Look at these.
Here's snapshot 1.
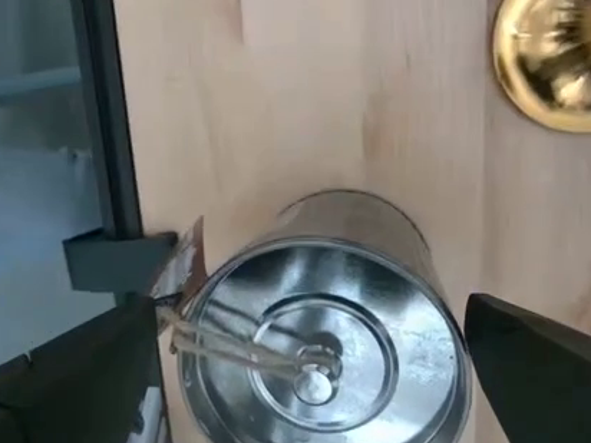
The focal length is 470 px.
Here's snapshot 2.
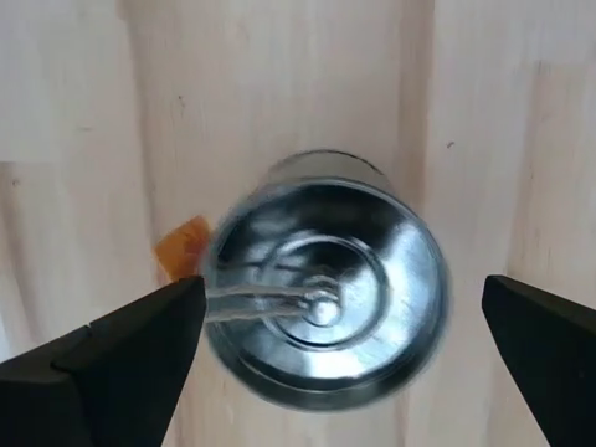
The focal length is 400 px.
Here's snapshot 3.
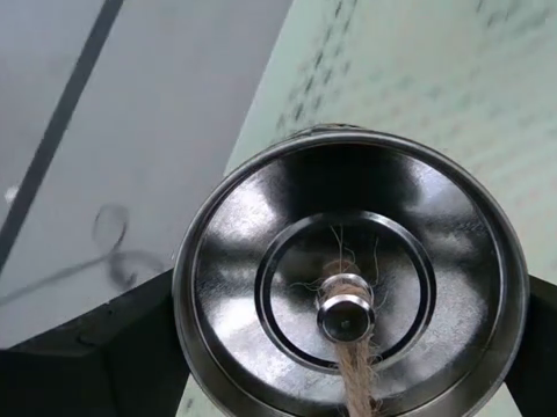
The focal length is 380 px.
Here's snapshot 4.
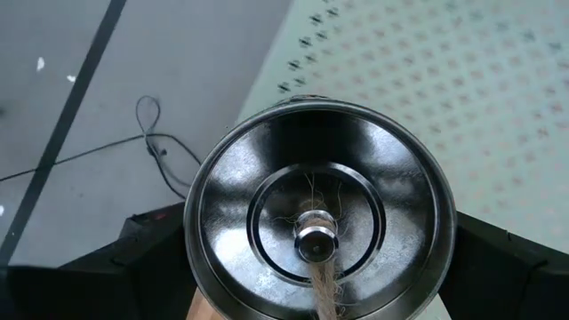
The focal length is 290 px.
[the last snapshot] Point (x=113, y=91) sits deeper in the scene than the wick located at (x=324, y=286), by 109.5 centimeters.
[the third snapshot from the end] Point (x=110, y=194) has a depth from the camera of 20.6 centimeters.
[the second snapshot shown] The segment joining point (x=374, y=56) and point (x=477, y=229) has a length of 9.7 centimeters.
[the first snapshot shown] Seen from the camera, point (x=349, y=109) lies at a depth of 19.0 centimeters.
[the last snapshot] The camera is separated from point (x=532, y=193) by 18.7 centimeters.
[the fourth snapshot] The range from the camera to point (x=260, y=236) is 9.2 centimeters.
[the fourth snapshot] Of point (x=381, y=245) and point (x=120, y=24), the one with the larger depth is point (x=120, y=24).
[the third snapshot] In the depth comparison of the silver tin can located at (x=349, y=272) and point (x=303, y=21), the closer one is the silver tin can located at (x=349, y=272).
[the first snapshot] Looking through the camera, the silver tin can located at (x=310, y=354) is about 11.3 centimeters away.
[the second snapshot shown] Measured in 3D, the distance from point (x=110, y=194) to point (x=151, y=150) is 3.2 centimeters.
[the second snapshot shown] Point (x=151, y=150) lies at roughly 19.9 centimeters from the camera.
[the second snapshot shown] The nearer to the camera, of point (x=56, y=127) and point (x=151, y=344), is point (x=151, y=344).
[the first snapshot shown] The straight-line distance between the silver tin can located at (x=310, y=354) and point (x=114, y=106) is 15.1 centimeters.
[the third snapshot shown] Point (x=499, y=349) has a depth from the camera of 8.6 centimeters.
